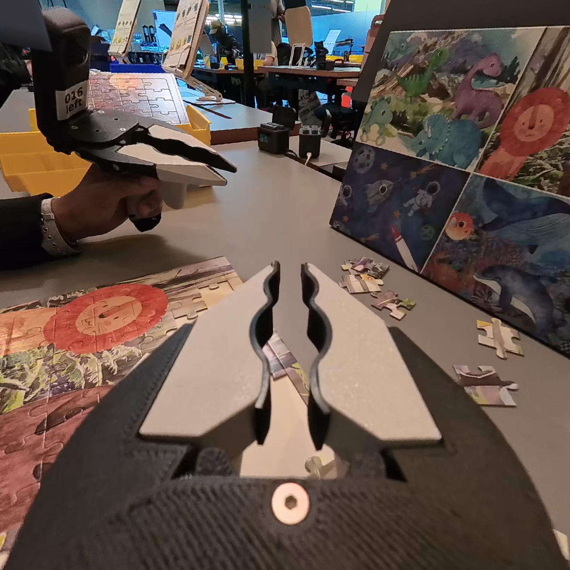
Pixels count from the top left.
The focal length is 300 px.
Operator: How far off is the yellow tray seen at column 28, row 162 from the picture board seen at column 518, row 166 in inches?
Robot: 23.0 inches
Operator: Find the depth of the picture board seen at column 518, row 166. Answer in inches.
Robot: 10.2 inches
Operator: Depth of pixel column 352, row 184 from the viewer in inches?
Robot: 15.5 inches
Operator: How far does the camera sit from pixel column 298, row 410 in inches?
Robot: 8.1 inches
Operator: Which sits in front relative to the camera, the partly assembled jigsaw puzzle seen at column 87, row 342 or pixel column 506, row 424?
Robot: Pixel column 506, row 424
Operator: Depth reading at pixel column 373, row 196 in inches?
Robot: 14.6 inches
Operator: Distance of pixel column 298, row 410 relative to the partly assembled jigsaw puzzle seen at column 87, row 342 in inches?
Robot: 7.2 inches
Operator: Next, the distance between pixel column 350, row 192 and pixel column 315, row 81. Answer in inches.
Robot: 103.2 inches
